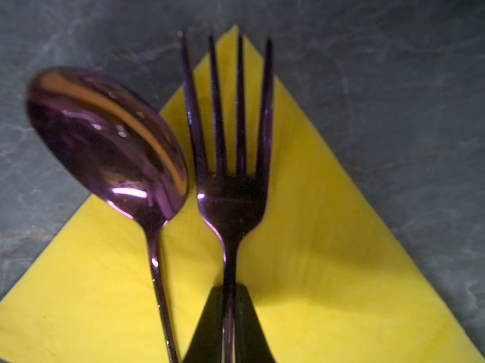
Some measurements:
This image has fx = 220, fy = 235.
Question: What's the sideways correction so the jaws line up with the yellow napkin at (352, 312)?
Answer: 2.0 inches to the right, roughly.

